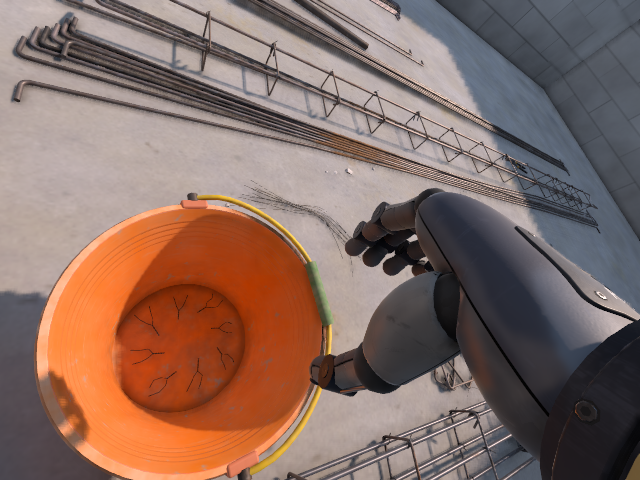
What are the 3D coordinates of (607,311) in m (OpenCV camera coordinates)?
(0.068, 0.017, 0.068)

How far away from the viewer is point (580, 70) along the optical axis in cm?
323.9

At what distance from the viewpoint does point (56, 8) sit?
579mm

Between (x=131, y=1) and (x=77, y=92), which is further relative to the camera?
(x=131, y=1)

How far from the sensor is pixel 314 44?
1059 millimetres

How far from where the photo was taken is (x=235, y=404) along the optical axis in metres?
0.388

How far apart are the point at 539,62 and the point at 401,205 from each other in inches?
169.01

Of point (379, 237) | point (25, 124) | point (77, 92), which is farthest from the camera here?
point (77, 92)

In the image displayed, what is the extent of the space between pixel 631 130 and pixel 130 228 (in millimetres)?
4306

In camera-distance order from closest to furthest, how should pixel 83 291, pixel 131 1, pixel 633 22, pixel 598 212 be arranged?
pixel 83 291 → pixel 131 1 → pixel 598 212 → pixel 633 22

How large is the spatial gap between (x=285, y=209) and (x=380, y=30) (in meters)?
1.338

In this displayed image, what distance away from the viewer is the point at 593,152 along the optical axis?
3086 millimetres

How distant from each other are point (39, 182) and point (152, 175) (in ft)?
0.512

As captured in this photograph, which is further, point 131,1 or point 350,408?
point 131,1

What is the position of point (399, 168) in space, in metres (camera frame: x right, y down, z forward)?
(0.276, -0.249, 0.999)

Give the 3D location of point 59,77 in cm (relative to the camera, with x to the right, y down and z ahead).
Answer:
(-47.6, -29.7, 52.5)

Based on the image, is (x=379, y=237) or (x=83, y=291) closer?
(x=379, y=237)

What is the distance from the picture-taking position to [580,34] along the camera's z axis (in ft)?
9.596

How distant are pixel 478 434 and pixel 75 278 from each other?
34.00 inches

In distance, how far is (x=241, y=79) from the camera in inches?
30.57

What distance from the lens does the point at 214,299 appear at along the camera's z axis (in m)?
0.503

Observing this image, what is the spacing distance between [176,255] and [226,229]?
0.287 feet

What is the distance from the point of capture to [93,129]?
0.519m
